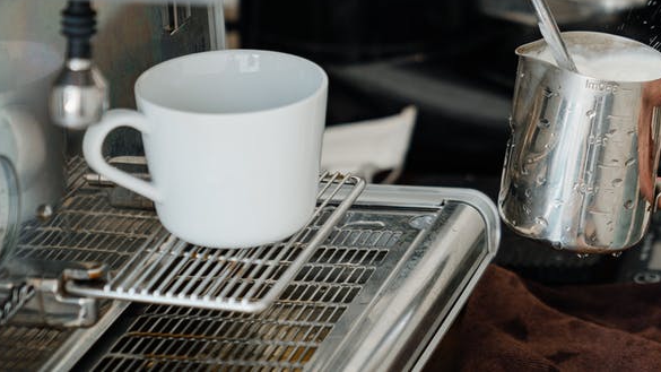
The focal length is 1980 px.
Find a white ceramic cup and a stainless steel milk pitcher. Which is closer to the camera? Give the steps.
White ceramic cup: at (225, 146), depth ≈ 84.1 cm
Stainless steel milk pitcher: at (585, 147), depth ≈ 92.5 cm
Depths: 84.1 < 92.5
Closer to the camera: white ceramic cup
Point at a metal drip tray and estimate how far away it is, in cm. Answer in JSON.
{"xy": [301, 319], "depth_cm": 91.6}
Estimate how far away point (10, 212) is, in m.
0.841
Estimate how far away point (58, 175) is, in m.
0.877
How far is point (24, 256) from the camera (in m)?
0.855
